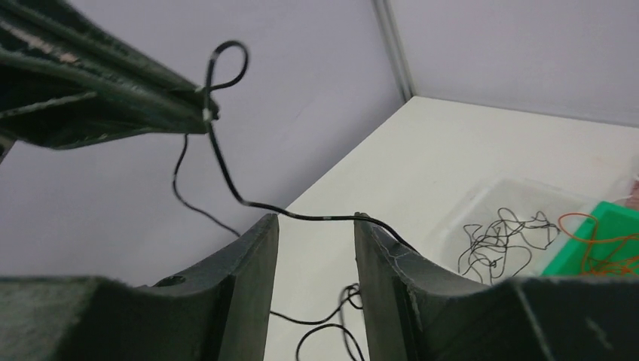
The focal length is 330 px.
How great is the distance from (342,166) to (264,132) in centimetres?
19.8

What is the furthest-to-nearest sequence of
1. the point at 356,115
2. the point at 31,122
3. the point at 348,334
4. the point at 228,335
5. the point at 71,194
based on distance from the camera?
the point at 356,115 > the point at 71,194 > the point at 348,334 > the point at 31,122 > the point at 228,335

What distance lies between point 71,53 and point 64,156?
0.544 meters

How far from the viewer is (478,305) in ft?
0.128

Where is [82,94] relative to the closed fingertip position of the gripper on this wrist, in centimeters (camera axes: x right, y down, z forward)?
(-7.8, -4.6, -4.0)

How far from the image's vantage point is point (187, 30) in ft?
1.855

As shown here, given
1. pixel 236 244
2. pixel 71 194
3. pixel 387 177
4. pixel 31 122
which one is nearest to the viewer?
pixel 236 244

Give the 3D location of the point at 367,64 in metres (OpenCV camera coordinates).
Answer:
(0.122, -0.291, 0.803)

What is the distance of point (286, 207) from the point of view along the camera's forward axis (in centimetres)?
75.3

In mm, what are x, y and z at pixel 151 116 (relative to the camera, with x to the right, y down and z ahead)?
(-58, -23, 114)

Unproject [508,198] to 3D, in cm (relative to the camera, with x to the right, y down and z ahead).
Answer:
(27.5, 2.5, 46.8)

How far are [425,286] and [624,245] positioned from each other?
444mm

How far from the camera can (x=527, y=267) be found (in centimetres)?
42.3

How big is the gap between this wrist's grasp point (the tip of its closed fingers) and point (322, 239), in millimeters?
488

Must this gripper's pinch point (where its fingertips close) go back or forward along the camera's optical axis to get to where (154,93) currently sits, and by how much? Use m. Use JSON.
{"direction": "back", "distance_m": 0.043}

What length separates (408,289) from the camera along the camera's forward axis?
0.063 meters

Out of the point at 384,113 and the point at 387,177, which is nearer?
the point at 387,177

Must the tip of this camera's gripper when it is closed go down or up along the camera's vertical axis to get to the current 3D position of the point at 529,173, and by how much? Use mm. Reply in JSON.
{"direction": "up", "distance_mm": 31}

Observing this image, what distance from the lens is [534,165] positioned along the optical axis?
543 mm

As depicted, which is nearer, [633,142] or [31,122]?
[31,122]

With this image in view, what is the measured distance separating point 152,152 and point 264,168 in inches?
9.19

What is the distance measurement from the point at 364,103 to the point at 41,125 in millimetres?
764

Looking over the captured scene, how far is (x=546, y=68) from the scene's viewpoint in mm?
579

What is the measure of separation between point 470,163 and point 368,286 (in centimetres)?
58.1

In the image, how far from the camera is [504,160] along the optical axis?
1.904ft

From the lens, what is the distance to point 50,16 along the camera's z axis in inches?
3.77

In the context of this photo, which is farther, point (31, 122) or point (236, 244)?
point (31, 122)
